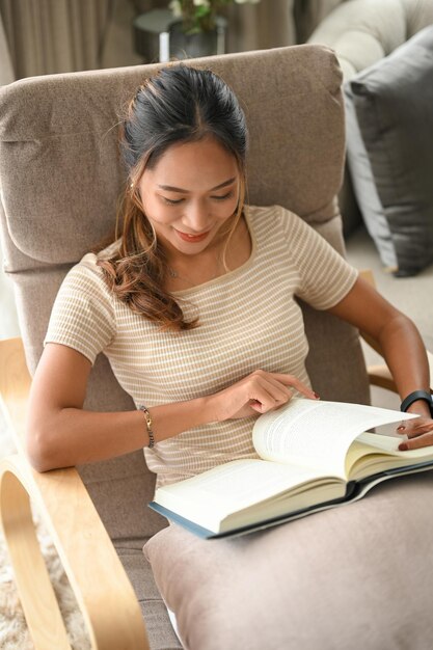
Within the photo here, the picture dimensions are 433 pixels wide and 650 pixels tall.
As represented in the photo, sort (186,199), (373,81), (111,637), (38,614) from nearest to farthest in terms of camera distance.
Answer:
1. (111,637)
2. (186,199)
3. (38,614)
4. (373,81)

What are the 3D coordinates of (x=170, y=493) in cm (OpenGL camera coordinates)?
(-6, -24, -128)

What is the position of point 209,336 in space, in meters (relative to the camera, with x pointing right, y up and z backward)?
(-0.01, -0.02, -1.47)

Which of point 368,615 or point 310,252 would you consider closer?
point 368,615

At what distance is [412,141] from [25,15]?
1.26m

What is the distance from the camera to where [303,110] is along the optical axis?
5.42ft

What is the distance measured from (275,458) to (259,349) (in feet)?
0.67

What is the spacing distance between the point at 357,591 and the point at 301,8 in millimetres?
2541

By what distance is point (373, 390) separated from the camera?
2160 mm

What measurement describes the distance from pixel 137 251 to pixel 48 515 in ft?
1.53

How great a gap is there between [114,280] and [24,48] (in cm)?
152

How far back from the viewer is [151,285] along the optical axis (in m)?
1.46

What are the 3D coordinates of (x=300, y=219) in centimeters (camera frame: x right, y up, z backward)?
(15, 19, -162)

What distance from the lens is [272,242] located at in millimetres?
1572

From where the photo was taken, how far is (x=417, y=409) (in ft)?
4.88

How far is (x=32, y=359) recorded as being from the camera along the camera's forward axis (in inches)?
62.6

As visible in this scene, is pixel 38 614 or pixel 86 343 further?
pixel 38 614

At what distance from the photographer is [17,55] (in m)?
2.73

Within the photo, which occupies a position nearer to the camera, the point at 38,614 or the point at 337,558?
the point at 337,558

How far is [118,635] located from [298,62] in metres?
1.05

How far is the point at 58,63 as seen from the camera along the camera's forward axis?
9.14 ft

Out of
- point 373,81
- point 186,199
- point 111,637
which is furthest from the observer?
point 373,81

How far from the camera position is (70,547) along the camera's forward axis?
1183mm
